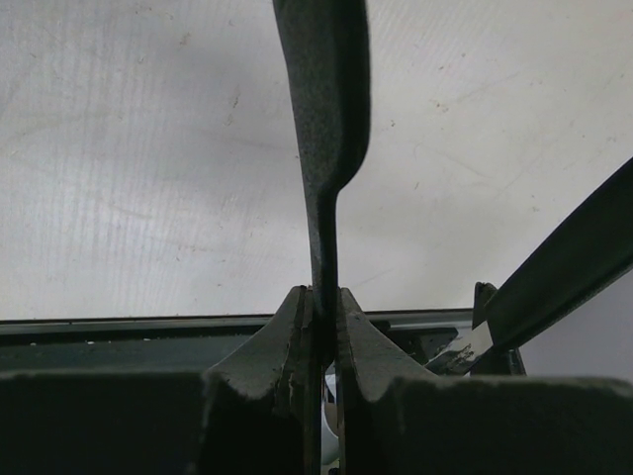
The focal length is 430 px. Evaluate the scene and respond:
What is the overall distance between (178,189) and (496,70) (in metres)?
0.233

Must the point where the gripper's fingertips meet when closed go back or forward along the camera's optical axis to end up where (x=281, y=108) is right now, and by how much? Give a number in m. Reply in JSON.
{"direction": "forward", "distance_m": 0.114}

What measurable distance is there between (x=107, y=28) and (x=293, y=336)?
18.6cm

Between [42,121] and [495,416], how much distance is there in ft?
0.841

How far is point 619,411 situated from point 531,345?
0.807 metres

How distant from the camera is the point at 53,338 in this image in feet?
1.133

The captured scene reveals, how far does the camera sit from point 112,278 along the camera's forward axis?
315 mm

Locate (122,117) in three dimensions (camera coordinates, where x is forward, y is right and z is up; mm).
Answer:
(235, -105, 65)

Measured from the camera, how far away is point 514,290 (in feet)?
0.460

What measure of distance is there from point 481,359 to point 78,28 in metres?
0.227

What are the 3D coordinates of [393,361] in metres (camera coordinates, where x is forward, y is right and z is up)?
(0.081, 0.015, -0.024)

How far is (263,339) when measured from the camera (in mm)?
94

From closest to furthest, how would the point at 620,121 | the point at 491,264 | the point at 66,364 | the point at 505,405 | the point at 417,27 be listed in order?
the point at 505,405 < the point at 417,27 < the point at 66,364 < the point at 620,121 < the point at 491,264

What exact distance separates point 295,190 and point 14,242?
7.12 inches

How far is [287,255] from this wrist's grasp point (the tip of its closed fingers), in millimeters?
216

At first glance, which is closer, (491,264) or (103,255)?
(103,255)

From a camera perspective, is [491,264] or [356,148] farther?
[491,264]

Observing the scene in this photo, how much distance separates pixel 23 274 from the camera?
0.286 meters

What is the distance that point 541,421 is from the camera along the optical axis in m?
0.030

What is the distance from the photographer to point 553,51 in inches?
11.96

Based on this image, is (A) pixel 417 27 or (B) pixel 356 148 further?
(A) pixel 417 27

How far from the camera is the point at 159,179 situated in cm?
27.0

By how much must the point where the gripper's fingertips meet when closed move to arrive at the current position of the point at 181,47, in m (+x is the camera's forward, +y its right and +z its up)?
(0.071, -0.072, 0.116)

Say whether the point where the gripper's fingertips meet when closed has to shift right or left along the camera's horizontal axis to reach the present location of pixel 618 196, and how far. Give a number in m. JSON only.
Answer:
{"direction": "right", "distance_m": 0.075}

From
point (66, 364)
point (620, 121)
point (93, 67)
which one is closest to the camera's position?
point (93, 67)

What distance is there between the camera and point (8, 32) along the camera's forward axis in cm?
19.2

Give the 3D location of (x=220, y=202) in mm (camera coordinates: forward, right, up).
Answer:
(299, -66, 24)
